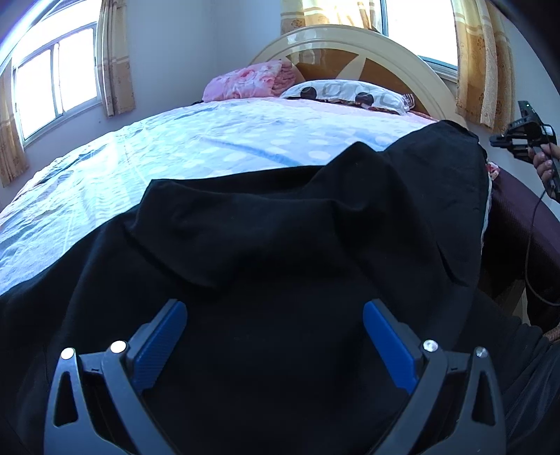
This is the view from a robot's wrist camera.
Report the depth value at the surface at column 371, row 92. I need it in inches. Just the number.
26.4

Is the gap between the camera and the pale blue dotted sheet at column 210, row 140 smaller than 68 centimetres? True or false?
true

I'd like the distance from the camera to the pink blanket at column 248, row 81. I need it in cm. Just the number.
100.1

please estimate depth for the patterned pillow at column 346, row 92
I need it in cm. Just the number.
72.9

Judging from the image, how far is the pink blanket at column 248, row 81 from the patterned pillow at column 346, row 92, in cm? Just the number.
61.0

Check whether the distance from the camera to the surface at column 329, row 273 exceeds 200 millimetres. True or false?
false

